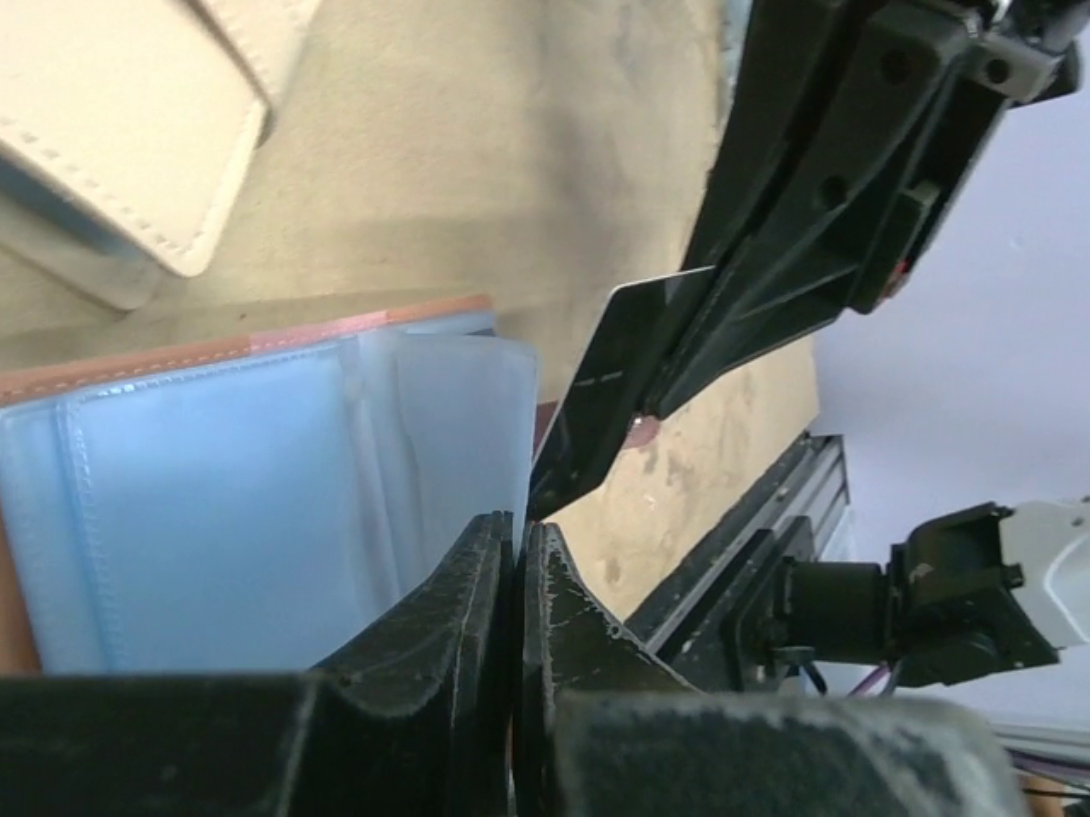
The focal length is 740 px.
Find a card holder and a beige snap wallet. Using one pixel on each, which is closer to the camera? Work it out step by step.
Card holder: pixel (242, 494), depth ≈ 14.0 cm
Beige snap wallet: pixel (62, 119), depth ≈ 10.2 cm
Comparison: 10.2 < 14.0
Closer to the camera: beige snap wallet
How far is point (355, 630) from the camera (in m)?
0.163
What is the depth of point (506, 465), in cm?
14.8
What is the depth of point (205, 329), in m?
0.152
